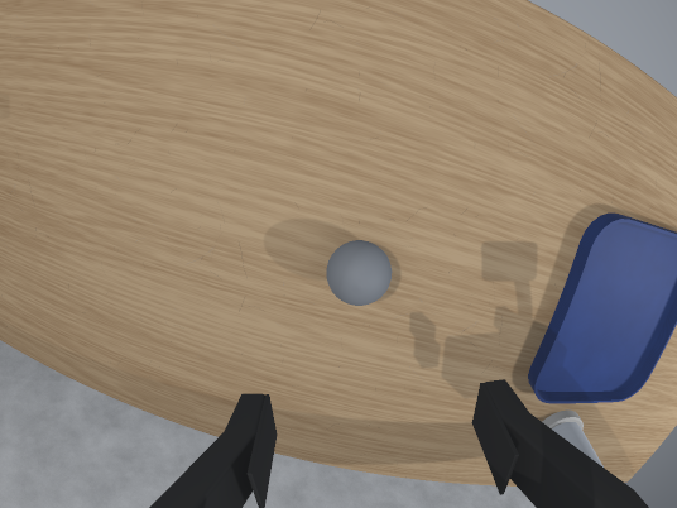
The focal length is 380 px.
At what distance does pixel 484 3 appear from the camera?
1.027 feet

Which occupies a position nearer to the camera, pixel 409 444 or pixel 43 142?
pixel 43 142

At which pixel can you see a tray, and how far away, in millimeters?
(614, 311), 430 millimeters

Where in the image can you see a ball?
(359,273)

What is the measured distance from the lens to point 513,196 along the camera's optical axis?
0.386m

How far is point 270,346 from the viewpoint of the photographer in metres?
0.465

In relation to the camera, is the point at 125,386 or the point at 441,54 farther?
the point at 125,386

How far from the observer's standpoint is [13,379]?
0.569m

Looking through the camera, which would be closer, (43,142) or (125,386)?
(43,142)

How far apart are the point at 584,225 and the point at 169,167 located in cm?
48.7

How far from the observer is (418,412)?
0.499 m

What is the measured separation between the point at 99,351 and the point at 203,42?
0.456 meters

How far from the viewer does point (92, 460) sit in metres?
0.512

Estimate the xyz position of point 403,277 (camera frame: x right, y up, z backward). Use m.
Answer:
(0.073, -0.026, -0.425)

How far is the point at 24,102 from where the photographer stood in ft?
1.172

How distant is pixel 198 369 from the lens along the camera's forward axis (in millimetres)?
485

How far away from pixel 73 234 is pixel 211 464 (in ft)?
1.505

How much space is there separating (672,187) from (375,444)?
0.564 m

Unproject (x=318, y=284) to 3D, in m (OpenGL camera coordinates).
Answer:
(-0.022, -0.035, -0.432)
